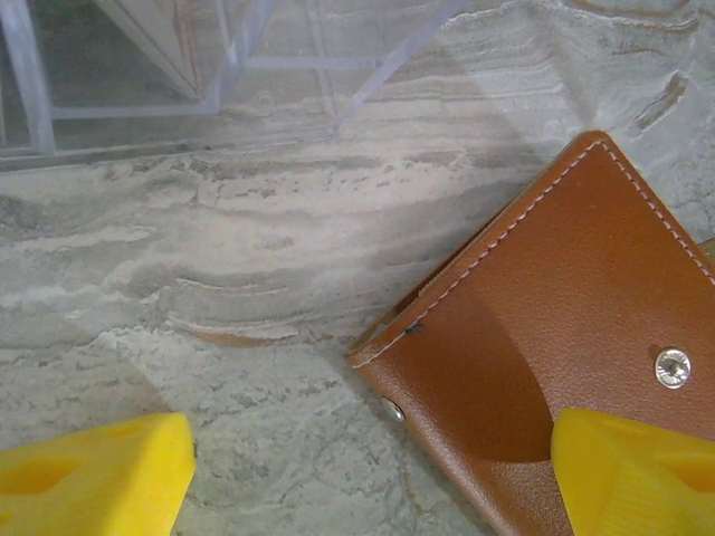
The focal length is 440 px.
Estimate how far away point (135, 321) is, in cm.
9.4
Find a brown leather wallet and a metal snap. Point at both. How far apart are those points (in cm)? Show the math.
Brown leather wallet: at (552, 313), depth ~ 9.3 cm
Metal snap: at (674, 369), depth ~ 9.6 cm
Gap in the image plane ~ 3.1 cm
Depth gap = 9.6 - 9.3 = 0.3 cm
Total distance = sqrt(gap in the image plane**2 + depth gap**2) = sqrt(3.1**2 + 0.3**2) = 3.1 cm
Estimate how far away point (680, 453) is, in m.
0.068
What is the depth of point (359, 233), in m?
0.106
